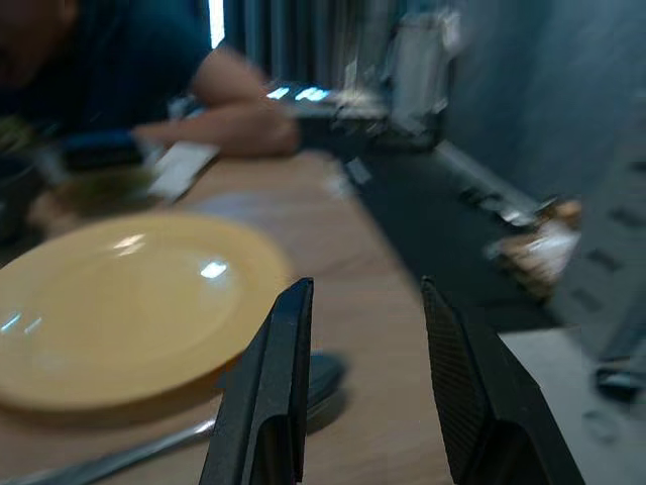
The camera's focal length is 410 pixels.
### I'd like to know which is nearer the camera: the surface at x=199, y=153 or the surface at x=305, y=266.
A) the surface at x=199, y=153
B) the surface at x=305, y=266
B

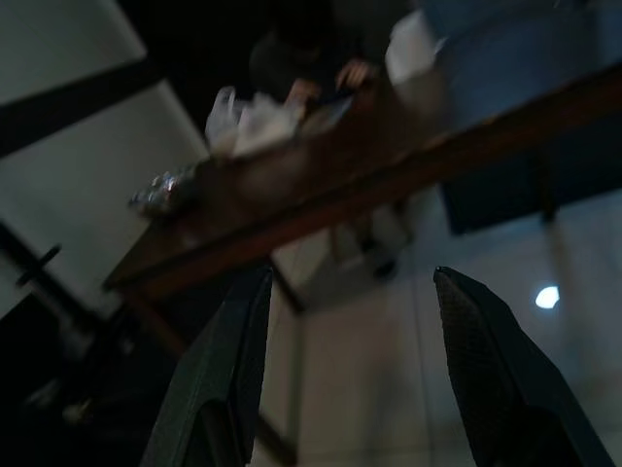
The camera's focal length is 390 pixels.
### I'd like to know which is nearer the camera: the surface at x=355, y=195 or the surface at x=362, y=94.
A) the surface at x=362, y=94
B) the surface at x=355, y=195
B

